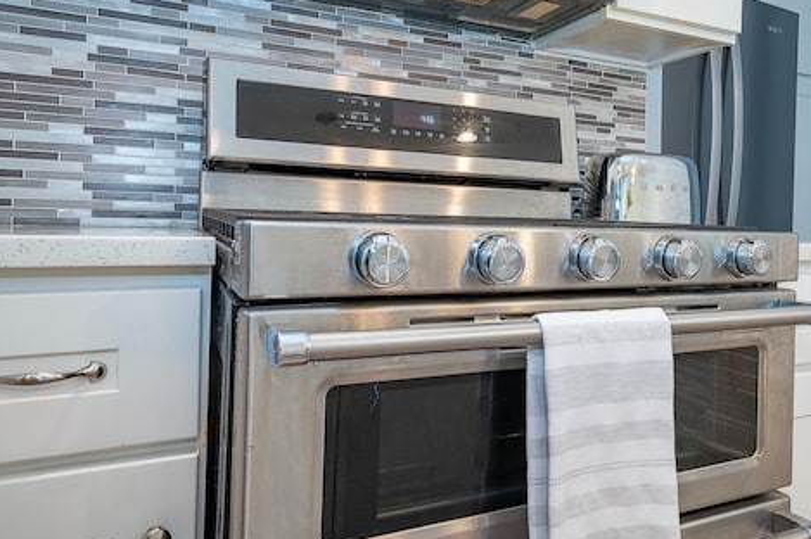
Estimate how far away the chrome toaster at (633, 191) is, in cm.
146.6
